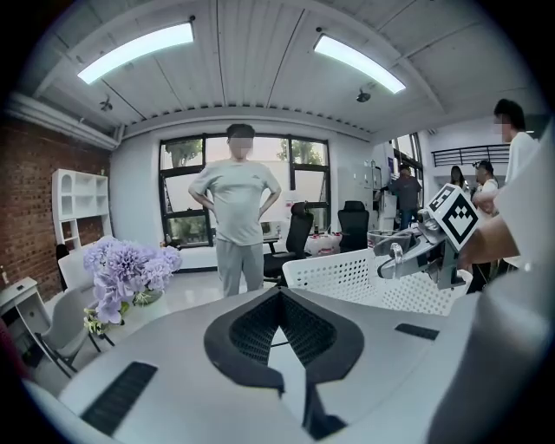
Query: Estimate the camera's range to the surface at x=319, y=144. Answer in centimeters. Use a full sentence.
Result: The estimated depth of the surface at x=319, y=144 from the camera is 265.7 centimeters.
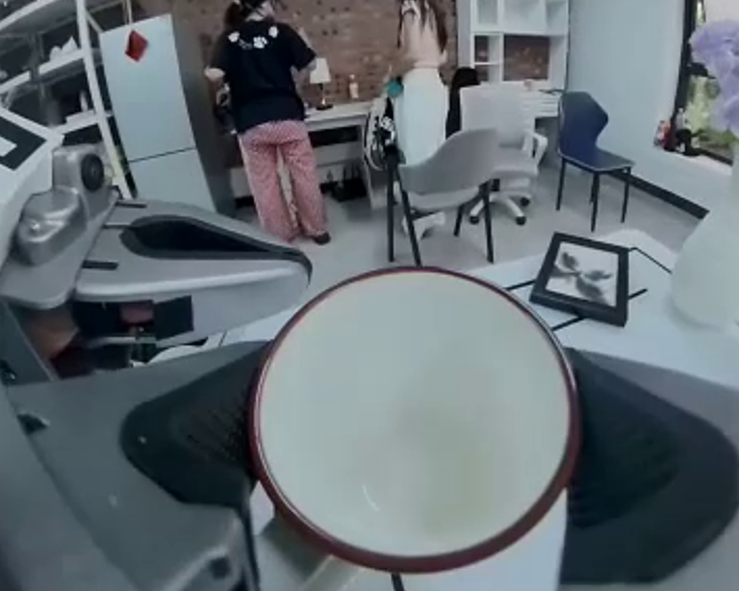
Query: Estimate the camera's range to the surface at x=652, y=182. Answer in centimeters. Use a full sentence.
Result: The estimated depth of the surface at x=652, y=182 from the camera is 182.2 centimeters.
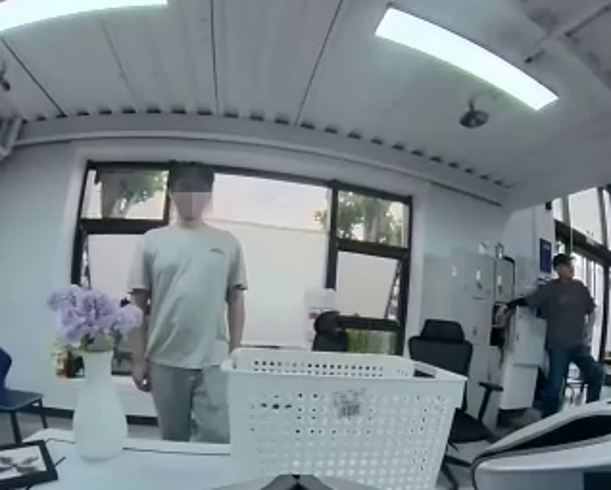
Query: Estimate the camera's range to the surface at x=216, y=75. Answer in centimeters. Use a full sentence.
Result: The estimated depth of the surface at x=216, y=75 from the camera is 226.1 centimeters.
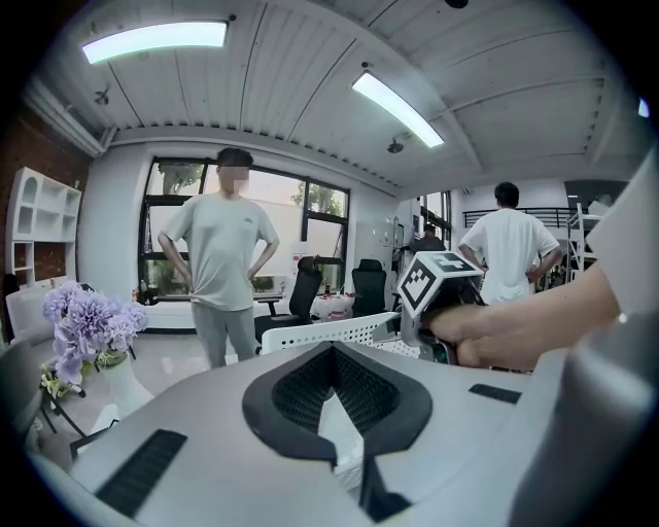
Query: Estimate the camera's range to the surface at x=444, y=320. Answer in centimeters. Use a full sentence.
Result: The estimated depth of the surface at x=444, y=320 from the camera is 14.7 centimeters.
